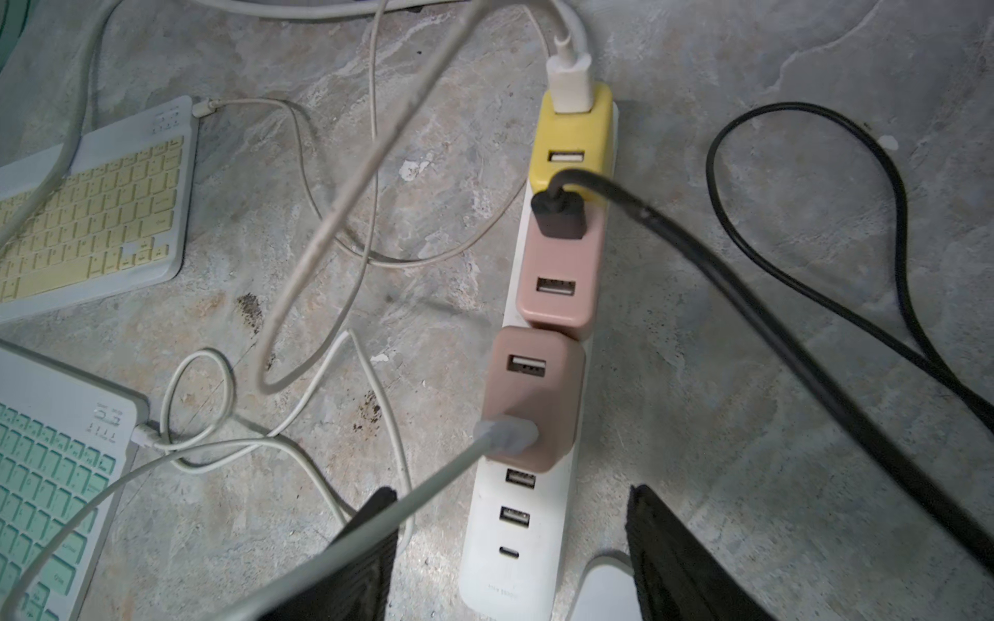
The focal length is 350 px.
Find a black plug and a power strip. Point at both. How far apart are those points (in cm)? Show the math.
Black plug: pixel (557, 210), depth ≈ 10.3 cm
Power strip: pixel (509, 585), depth ≈ 14.3 cm
Offset in the image plane ≈ 13.3 cm
Depth offset = 14.3 − 10.3 = 4.0 cm
Straight-line distance = √(offset in the image plane² + depth offset²) = √(13.3² + 4.0²) = 13.9 cm
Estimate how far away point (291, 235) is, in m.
0.237
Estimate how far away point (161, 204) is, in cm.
27.0
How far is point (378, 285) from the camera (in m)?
0.211
